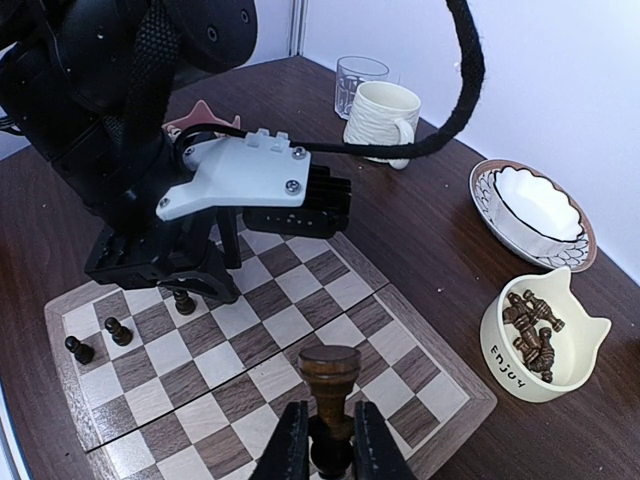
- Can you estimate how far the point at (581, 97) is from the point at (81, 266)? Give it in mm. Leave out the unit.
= 673
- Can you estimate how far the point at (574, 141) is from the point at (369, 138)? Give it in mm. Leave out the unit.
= 322
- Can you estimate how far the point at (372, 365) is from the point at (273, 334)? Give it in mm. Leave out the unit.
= 79
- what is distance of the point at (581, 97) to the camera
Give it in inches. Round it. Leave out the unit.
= 14
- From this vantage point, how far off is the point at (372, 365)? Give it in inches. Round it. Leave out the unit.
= 10
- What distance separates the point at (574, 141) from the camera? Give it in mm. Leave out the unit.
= 405
